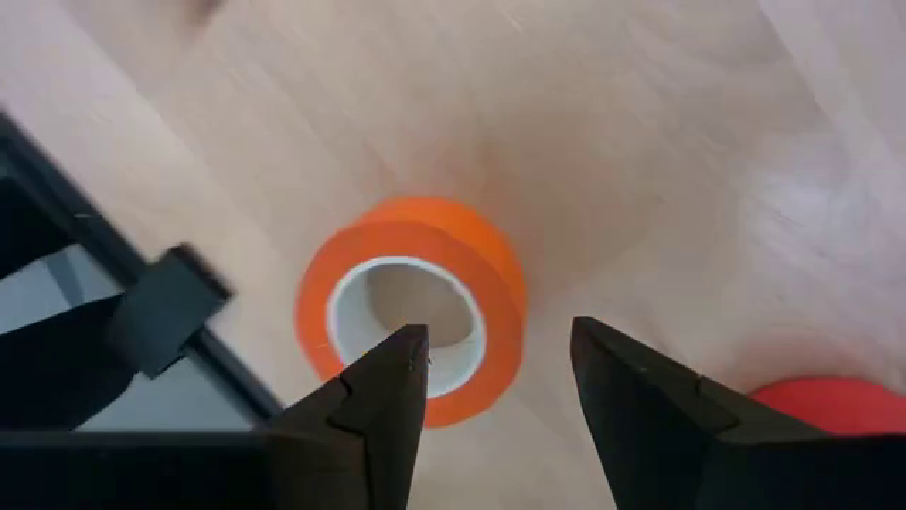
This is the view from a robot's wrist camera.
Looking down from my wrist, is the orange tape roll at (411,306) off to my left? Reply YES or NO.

YES.

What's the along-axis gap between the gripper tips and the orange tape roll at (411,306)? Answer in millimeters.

37 mm along the approach axis.

